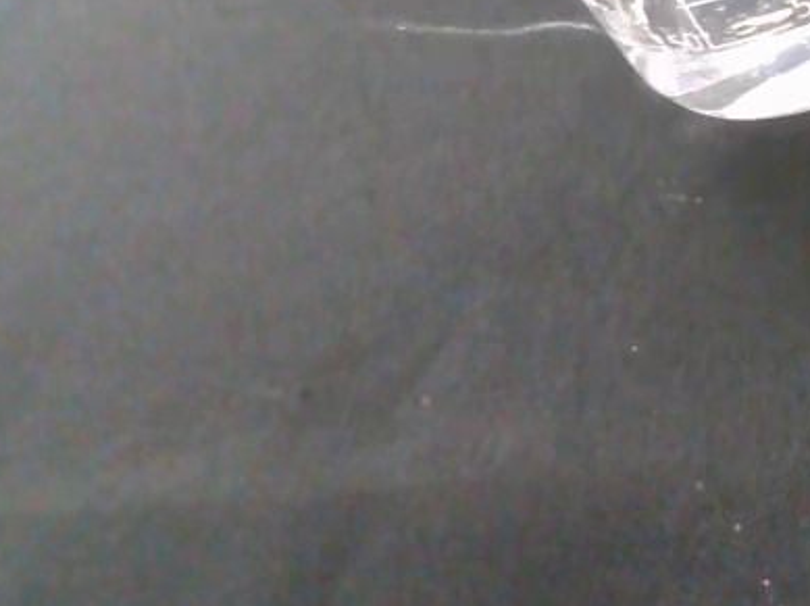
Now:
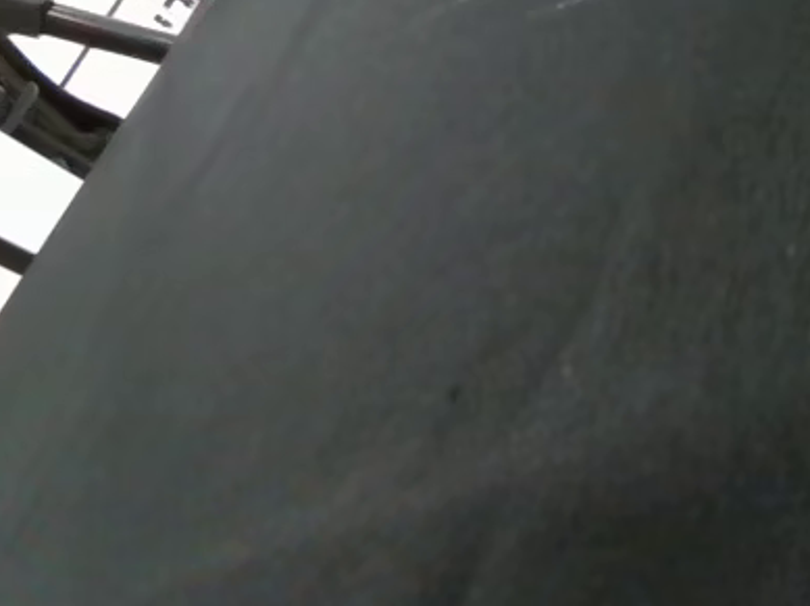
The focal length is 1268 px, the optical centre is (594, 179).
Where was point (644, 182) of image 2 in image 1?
[497, 244]
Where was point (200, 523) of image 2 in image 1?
[8, 461]
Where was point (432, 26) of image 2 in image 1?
out of view
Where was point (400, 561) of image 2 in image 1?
[262, 541]
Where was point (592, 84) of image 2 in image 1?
[438, 126]
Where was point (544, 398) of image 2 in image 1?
[405, 422]
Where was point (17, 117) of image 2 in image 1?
out of view
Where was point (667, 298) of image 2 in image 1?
[523, 361]
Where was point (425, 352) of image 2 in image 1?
[270, 347]
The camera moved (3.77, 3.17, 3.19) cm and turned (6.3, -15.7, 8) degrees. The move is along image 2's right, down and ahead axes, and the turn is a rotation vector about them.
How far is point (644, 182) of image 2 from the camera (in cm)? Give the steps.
In image 1: (497, 244)
Lens distortion: small
Without the rotation = (497, 244) rotated by (-6.3, 15.7, -8) degrees = (869, 377)
Parallax in x = 869 - 644 = 225 px
Pixels from centre = 869 - 594 = 275 px
Depth = (focal length * move right - pixels from centre * move ahead) / parallax = (1268 * 3.77 - 275 * 3.19) / 225 = (4780.36 - 877.25) / 225 = 3903.11 / 225 = 17.3 cm
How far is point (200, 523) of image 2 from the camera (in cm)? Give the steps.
In image 1: (8, 461)
Lens distortion: small
Without the rotation = (8, 461) rotated by (-6.3, 15.7, -8) degrees = (429, 636)
Parallax in x = 429 - 200 = 229 px
Pixels from centre = 429 - 594 = -165 px
Depth = (focal length * move right - pixels from centre * move ahead) / parallax = (1268 * 3.77 - (-165) * 3.19) / 229 = (4780.36 - (-526.35)) / 229 = 5306.71 / 229 = 23.2 cm
